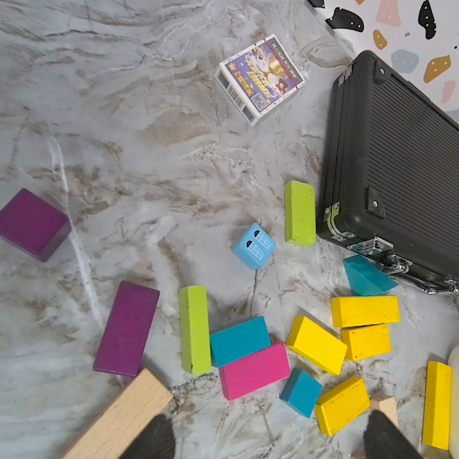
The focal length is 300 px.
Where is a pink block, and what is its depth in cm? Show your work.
Location: (259, 369)
Edge pixels: (222, 385), (287, 358)
Size in the image = sqrt((287 - 222)**2 + (385 - 358)**2) = 70 px
Physical size ~ 6.1 cm
Depth = focal length * physical size / size in the image = 300 * 6.1 / 70 = 26.1 cm
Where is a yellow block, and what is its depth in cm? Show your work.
Location: (312, 341)
Edge pixels: (308, 360), (327, 331)
Size in the image = sqrt((327 - 308)**2 + (360 - 331)**2) = 35 px
Physical size ~ 3.2 cm
Depth = focal length * physical size / size in the image = 300 * 3.2 / 35 = 27.4 cm
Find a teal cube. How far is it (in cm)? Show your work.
Location: (300, 394)
Edge pixels: (286, 384), (317, 400)
Size in the image = sqrt((317 - 286)**2 + (400 - 384)**2) = 35 px
Physical size ~ 3.2 cm
Depth = focal length * physical size / size in the image = 300 * 3.2 / 35 = 27.4 cm
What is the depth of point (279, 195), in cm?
31.9
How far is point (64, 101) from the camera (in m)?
0.234
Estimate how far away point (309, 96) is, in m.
0.369
